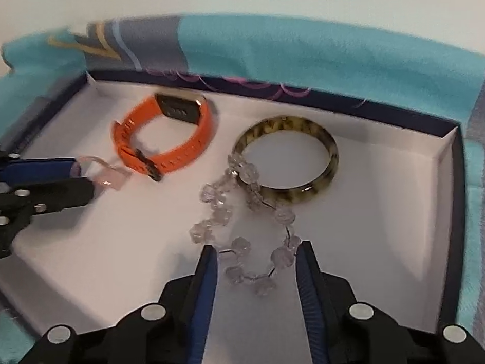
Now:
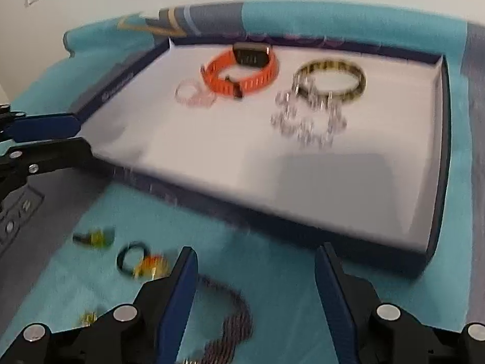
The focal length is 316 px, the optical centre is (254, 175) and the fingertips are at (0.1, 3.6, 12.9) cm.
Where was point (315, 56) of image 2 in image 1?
[267, 111]
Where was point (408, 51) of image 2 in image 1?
[404, 111]
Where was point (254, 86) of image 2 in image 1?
[179, 159]
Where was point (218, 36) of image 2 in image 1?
[142, 72]
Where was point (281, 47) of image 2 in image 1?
[219, 95]
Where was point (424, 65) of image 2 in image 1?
[426, 134]
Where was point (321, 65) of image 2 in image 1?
[276, 125]
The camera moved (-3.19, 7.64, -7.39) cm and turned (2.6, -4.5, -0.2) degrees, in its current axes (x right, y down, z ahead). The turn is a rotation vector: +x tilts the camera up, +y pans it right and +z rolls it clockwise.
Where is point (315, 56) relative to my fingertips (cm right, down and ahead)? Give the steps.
In image 1: (267, 111)
Lens distortion: too large to triangulate
Depth by eye ≈ 27.1 cm
Right of the camera ≈ 5.5 cm
Down from the camera ≈ -10.9 cm
Offset = (right, down, depth) − fingertips = (5.5, -10.9, 27.1) − (0.1, 3.6, 12.9) = (5.4, -14.5, 14.2) cm
Between the fingers? no
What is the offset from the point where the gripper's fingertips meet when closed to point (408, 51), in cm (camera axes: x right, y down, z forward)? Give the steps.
In image 1: (404, 111)
Lens distortion: too large to triangulate
Depth by eye ≈ 22.7 cm
Right of the camera ≈ 12.8 cm
Down from the camera ≈ -10.4 cm
Offset = (right, down, depth) − fingertips = (12.8, -10.4, 22.7) − (0.1, 3.6, 12.9) = (12.7, -14.0, 9.8) cm
Between the fingers? no
